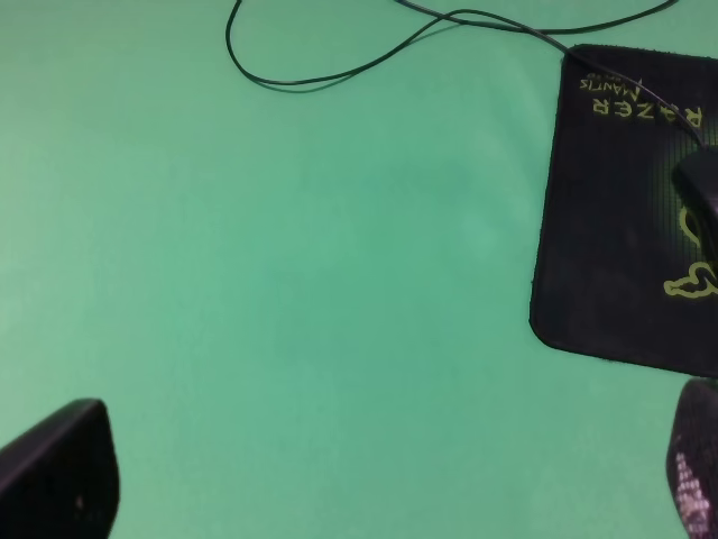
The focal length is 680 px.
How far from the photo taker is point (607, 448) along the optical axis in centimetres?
34.7

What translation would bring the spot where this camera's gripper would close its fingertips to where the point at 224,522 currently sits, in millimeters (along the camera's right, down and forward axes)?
(-71, 91, 209)

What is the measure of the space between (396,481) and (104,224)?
0.238 metres

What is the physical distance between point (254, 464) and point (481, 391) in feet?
0.408

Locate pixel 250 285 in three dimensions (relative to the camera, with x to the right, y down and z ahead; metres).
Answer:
(-0.067, 0.007, 0.401)

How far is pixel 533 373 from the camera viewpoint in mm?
368

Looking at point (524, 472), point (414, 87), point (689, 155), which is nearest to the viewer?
point (524, 472)

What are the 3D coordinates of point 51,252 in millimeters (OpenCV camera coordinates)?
(-190, -13, 416)

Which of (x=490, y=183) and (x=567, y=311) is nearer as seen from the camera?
(x=567, y=311)

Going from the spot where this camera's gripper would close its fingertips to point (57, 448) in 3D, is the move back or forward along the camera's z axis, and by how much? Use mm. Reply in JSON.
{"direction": "back", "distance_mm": 19}

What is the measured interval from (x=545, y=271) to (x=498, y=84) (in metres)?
0.153

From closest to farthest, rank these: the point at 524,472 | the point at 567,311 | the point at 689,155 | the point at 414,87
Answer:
the point at 524,472 → the point at 567,311 → the point at 689,155 → the point at 414,87

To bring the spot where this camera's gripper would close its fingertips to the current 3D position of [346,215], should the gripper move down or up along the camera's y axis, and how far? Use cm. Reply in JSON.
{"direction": "up", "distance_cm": 6.7}

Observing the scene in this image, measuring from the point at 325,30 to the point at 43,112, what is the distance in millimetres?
209

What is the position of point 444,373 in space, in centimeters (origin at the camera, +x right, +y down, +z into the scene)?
(4.3, 5.4, 36.9)

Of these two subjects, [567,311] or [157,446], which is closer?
[157,446]

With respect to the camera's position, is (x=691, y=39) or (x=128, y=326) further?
(x=691, y=39)

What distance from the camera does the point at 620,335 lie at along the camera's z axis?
375 millimetres

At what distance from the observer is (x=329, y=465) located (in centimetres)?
34.5

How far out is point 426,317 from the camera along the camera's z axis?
1.269ft

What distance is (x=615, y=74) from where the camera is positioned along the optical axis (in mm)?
475

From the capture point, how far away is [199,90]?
483mm

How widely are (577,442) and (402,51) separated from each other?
0.986 ft

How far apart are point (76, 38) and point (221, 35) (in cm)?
10.8

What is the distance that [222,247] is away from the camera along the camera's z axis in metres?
0.415

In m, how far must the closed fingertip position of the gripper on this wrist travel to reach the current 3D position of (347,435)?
0.236

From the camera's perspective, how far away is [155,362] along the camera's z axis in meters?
0.377
